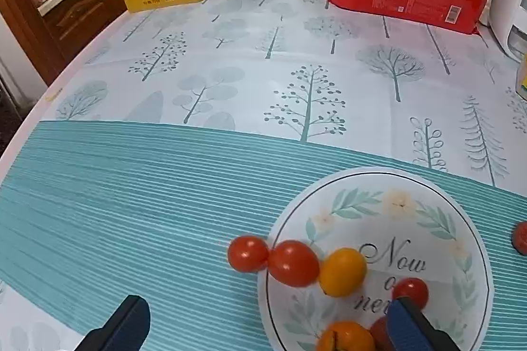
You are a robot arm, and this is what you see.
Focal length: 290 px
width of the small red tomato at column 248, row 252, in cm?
2.9 cm

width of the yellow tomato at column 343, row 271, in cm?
3.6 cm

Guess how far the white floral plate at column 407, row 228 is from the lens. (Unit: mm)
224 mm

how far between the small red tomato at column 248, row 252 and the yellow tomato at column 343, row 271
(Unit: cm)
6.6 cm

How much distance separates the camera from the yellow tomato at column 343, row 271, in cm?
18.7 cm

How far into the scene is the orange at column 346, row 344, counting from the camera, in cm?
16.2 cm

